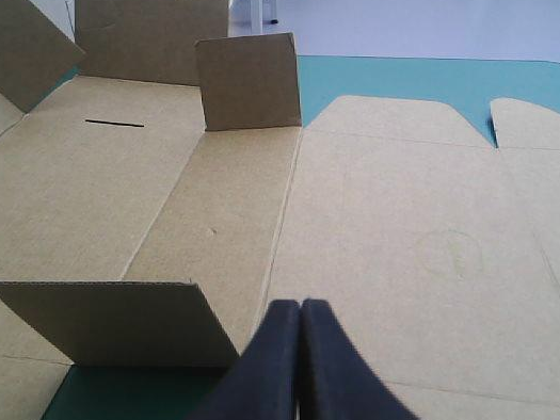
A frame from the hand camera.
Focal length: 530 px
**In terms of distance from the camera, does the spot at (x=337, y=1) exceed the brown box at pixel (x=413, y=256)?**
yes

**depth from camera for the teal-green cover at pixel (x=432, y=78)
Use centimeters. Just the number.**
61.1

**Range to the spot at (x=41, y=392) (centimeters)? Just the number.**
28.2

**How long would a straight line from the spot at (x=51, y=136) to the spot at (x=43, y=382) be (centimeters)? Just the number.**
28.9

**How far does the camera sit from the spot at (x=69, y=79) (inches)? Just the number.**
24.5

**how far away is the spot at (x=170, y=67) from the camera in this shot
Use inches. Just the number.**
23.2

